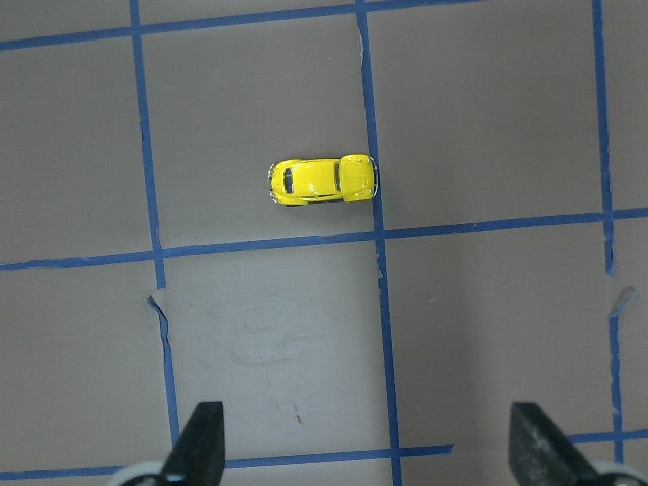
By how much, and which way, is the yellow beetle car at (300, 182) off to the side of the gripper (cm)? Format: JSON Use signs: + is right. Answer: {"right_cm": -3.9}
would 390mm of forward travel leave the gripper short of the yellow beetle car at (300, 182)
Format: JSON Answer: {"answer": false}
